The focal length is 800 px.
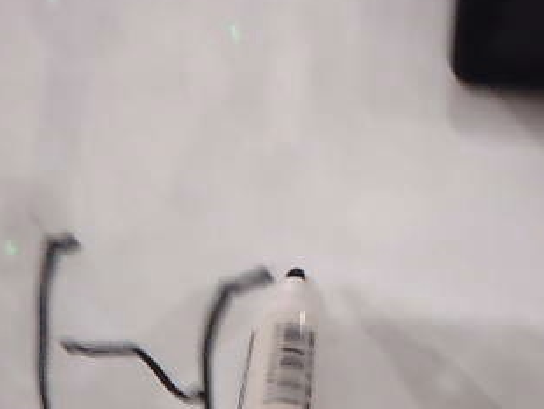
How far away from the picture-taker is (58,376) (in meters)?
0.227

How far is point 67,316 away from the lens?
0.219 metres

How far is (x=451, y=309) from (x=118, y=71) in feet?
0.310

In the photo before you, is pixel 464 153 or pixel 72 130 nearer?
pixel 464 153

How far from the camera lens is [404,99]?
6.69 inches

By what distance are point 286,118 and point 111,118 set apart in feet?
0.144

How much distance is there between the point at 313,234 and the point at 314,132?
0.079 feet

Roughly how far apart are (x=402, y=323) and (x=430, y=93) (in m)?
0.054

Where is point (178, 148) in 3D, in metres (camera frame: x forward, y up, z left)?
(0.192, 0.013, 0.022)

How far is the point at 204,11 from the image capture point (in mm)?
180

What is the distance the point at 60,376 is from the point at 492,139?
0.136m

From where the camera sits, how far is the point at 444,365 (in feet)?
0.605

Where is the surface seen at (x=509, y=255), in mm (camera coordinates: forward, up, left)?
(171, -11, -52)

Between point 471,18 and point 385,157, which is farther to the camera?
point 385,157

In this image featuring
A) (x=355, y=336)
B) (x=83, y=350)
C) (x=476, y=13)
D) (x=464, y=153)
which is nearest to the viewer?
(x=476, y=13)

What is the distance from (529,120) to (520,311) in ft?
0.141

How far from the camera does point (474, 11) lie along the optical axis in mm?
138

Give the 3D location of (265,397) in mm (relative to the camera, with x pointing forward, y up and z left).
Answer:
(127, -31, 1)

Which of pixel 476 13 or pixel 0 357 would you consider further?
pixel 0 357

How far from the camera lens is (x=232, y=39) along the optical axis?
0.180m

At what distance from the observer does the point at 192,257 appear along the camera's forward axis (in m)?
0.200

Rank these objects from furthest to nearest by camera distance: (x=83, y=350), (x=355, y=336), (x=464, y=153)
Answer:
(x=83, y=350) > (x=355, y=336) > (x=464, y=153)

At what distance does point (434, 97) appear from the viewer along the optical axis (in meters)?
0.168
